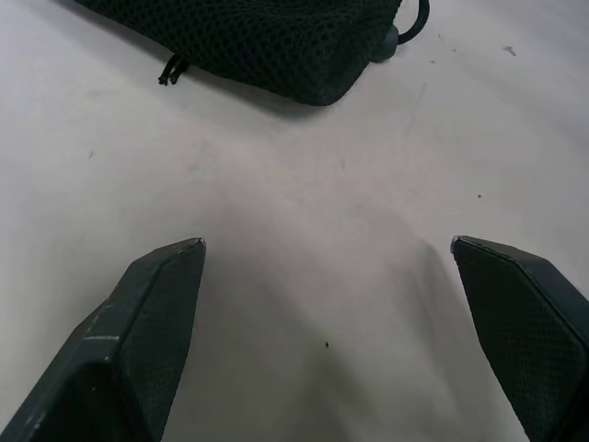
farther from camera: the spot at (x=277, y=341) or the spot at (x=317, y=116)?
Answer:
the spot at (x=317, y=116)
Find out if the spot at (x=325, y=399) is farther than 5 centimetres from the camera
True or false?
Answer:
true
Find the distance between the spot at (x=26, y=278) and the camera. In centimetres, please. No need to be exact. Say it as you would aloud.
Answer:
ten centimetres
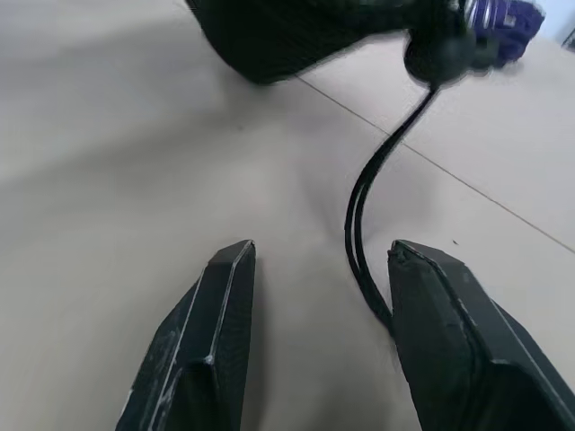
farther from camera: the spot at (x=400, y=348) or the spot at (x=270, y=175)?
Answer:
the spot at (x=270, y=175)
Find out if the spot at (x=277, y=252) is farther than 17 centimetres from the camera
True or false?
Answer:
false
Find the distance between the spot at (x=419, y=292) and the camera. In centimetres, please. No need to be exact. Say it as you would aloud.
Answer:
eight centimetres
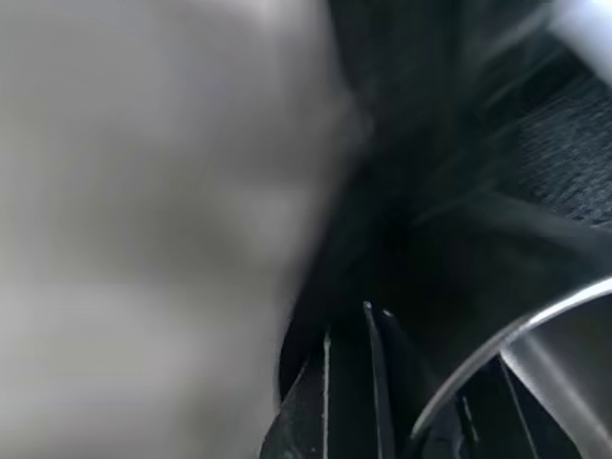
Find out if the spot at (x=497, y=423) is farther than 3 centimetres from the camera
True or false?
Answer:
true
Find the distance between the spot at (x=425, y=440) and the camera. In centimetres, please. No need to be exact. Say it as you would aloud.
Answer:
six centimetres
